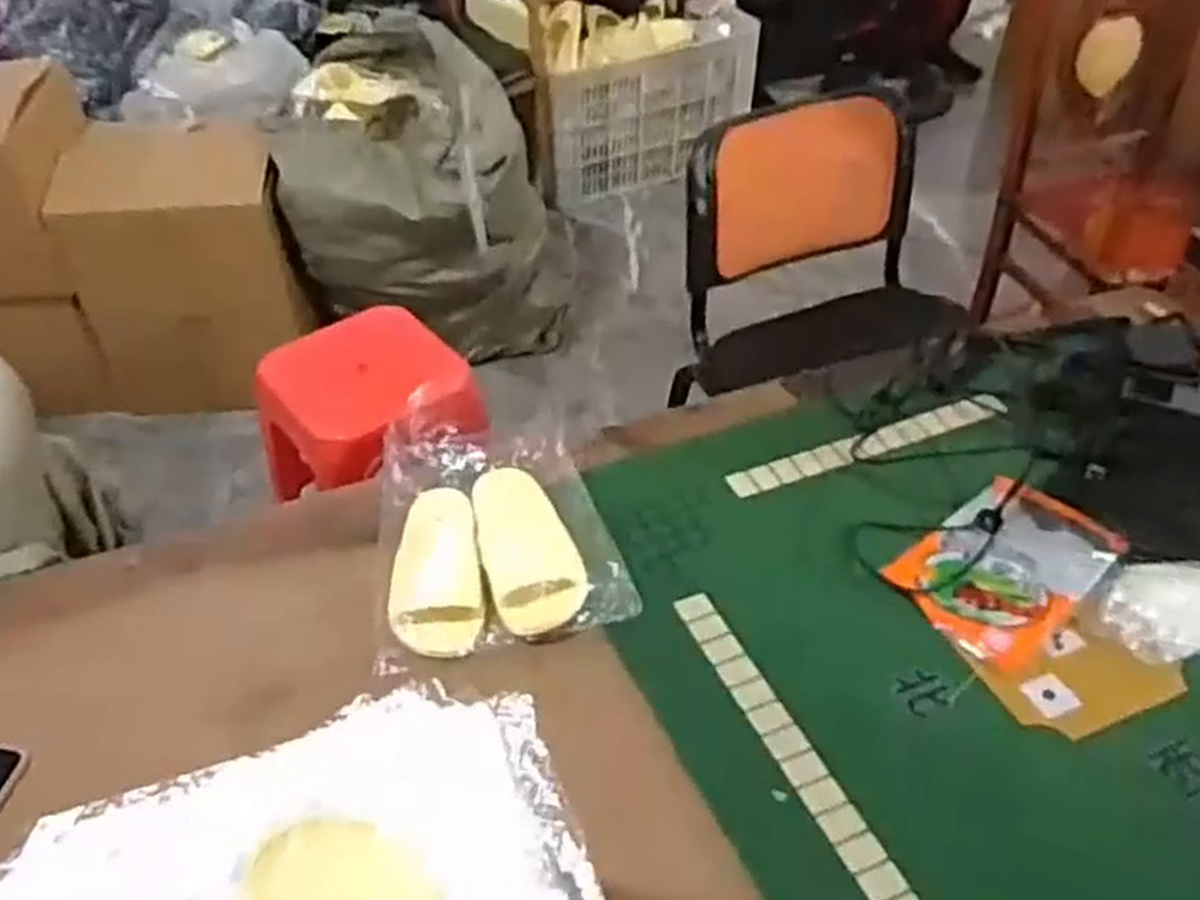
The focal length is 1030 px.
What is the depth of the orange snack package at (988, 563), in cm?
114.7
